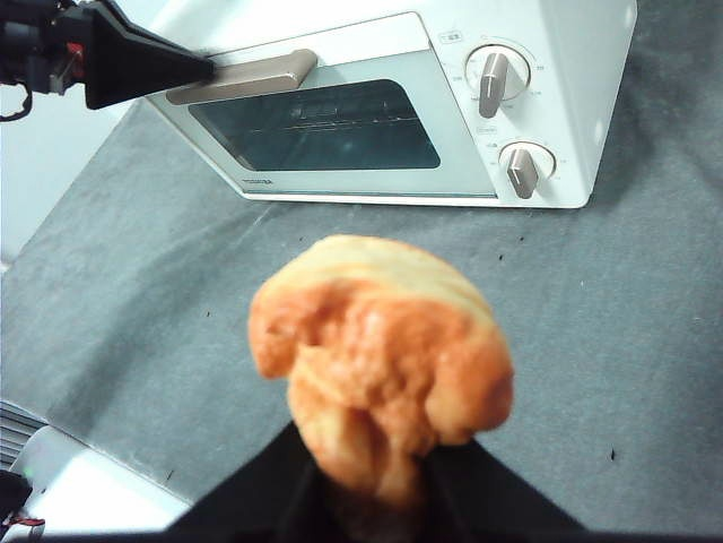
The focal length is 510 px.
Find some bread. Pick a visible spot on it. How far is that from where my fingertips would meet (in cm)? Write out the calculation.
Where the fingertips would meet: pixel (374, 392), depth ≈ 12.3 cm
Bread: pixel (388, 345), depth ≈ 7.8 cm
Ahead = object depth - fingertip depth = 7.8 - 12.3 = -4.5 cm
Right of the fingertips ≈ 0.2 cm
Down from the fingertips ≈ -1.8 cm
Distance = √(ahead² + right² + down²) = √((-4.5)² + 0.2² + (-1.8)²) = 4.9 cm
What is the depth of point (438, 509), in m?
0.081
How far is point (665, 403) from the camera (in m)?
0.303
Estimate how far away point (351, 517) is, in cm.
8.3
